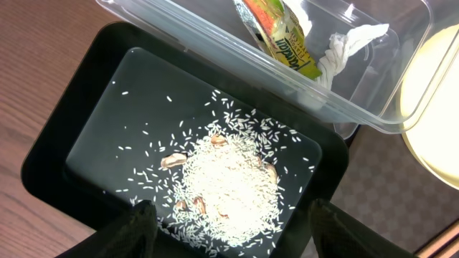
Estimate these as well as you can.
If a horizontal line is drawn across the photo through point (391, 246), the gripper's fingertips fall above it.
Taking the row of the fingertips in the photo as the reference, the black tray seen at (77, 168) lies above it.
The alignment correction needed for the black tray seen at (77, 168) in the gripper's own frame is 17.1 cm left and 7.9 cm down.
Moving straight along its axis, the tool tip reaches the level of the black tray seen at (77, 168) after 14.0 cm.
